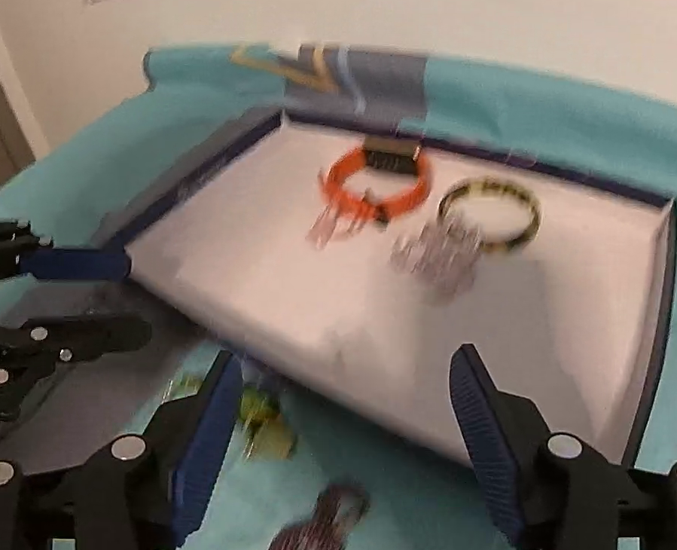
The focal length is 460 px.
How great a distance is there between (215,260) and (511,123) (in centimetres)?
24.7

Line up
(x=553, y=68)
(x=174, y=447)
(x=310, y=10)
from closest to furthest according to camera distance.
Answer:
(x=174, y=447), (x=553, y=68), (x=310, y=10)

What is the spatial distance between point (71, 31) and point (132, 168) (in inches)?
23.04

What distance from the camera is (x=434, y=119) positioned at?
0.38m

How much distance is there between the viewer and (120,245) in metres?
0.27

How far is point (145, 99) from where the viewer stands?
53.6 centimetres

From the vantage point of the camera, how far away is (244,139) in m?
0.34

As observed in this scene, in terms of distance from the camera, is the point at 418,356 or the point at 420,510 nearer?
the point at 420,510

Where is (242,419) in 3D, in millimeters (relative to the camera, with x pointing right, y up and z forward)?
(-43, -66, 200)

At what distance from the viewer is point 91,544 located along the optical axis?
52 millimetres

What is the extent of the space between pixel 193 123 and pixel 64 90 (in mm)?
729

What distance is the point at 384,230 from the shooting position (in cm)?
27.4

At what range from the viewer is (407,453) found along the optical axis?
0.18 m

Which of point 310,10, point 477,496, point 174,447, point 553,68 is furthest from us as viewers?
point 310,10

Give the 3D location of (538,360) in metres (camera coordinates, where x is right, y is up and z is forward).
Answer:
(0.091, -0.040, 0.196)

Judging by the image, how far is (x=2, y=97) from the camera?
1.06 meters

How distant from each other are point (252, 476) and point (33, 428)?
0.14 metres

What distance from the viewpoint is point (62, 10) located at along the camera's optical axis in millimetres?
673

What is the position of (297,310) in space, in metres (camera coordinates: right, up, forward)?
(-0.022, -0.019, 0.243)

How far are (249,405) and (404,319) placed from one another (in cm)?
8.5

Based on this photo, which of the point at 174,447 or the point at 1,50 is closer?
the point at 174,447

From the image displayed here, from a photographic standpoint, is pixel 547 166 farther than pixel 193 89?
No

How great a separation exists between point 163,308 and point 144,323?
0.08 meters
